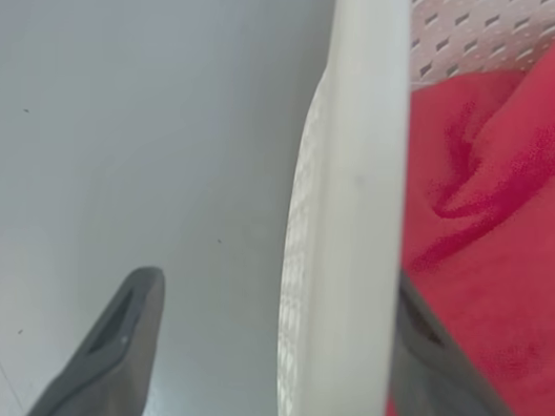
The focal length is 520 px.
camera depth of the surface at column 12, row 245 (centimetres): 24.9
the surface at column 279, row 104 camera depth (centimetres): 27.3
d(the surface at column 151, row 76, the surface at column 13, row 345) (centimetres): 14.9
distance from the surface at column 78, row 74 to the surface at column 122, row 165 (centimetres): 5.1
